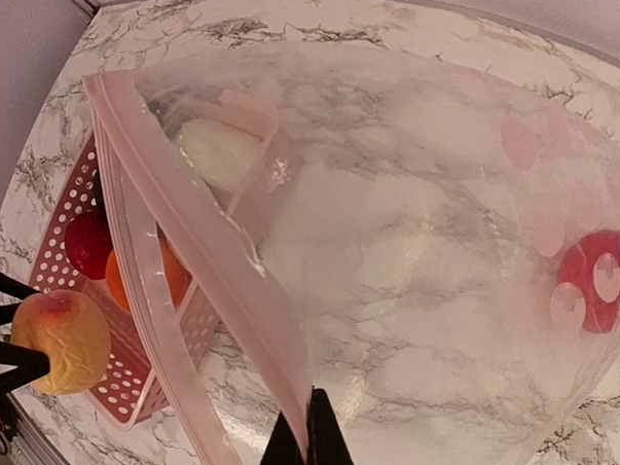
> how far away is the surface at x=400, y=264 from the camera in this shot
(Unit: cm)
Roughly 28.7cm.
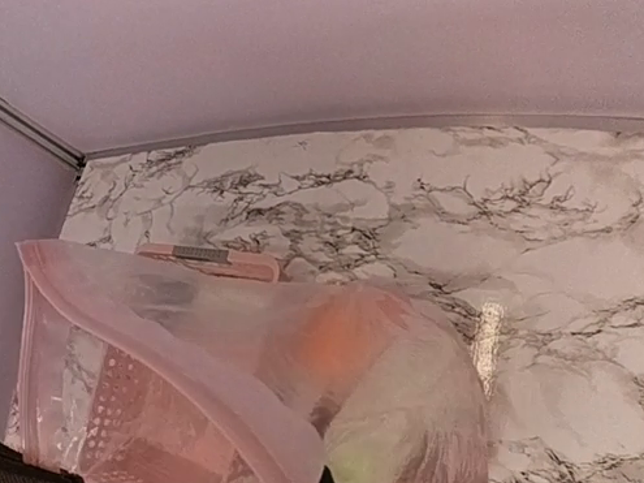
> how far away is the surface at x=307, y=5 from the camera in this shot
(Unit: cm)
Roughly 41.0cm.
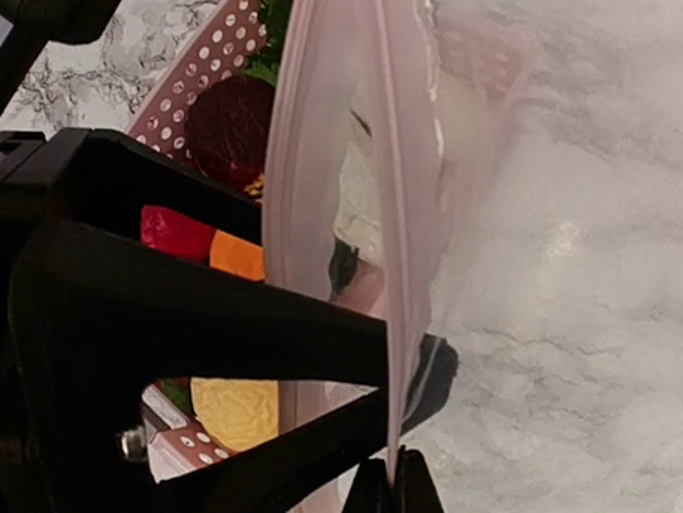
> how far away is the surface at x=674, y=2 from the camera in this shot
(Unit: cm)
Roughly 30.3cm.
